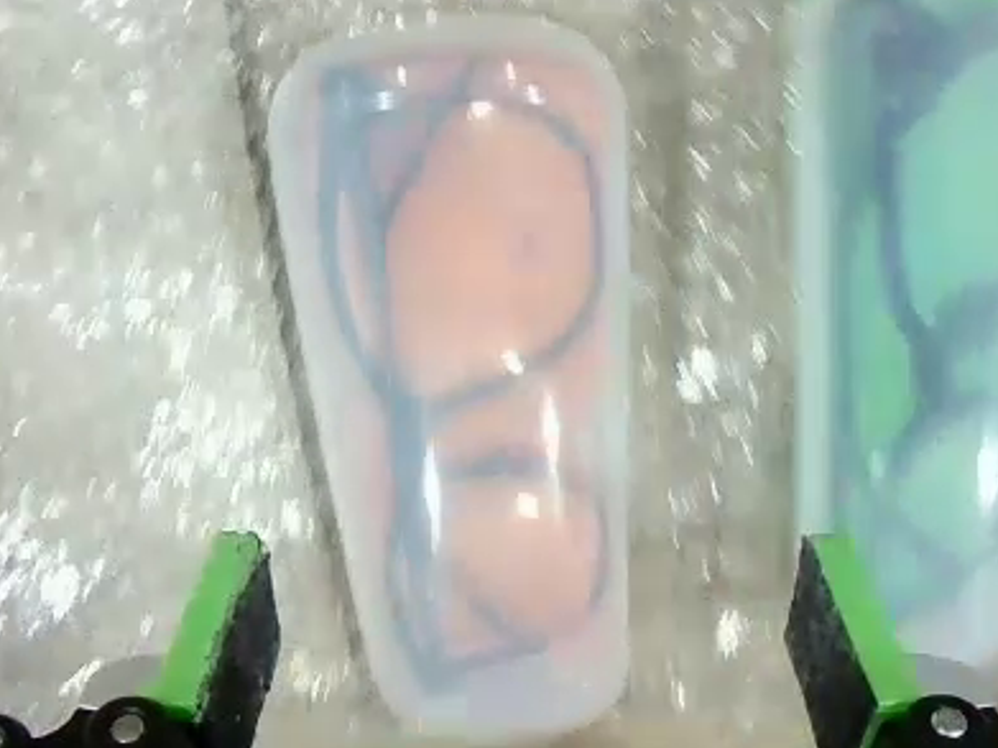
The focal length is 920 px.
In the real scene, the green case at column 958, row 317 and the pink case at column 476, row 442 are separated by 10.2 cm, point to point.
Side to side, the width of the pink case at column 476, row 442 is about 6.6 cm.
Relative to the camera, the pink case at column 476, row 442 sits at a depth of 19.6 cm.
